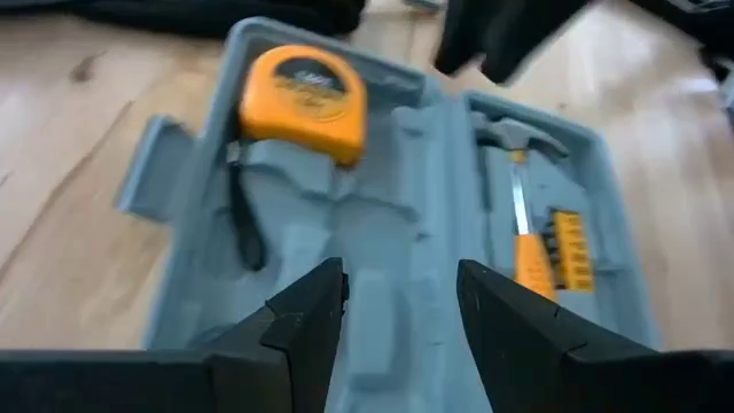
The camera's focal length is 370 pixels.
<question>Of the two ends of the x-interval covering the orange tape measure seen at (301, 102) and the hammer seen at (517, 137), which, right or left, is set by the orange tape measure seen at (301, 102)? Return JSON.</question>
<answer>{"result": "left"}</answer>
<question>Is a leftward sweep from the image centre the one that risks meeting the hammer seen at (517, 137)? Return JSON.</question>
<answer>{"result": "no"}</answer>
